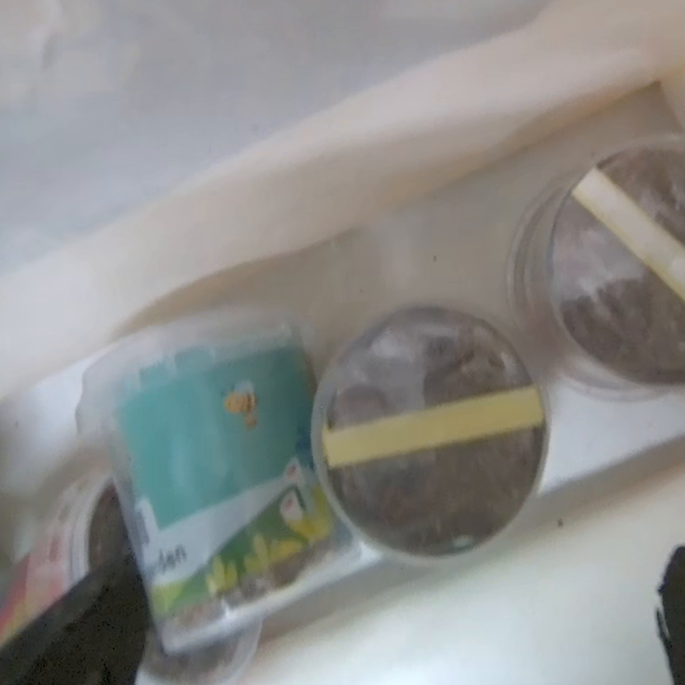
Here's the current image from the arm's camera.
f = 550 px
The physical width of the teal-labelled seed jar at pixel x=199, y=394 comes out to five centimetres.
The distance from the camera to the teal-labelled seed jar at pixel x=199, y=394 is thirteen centimetres.
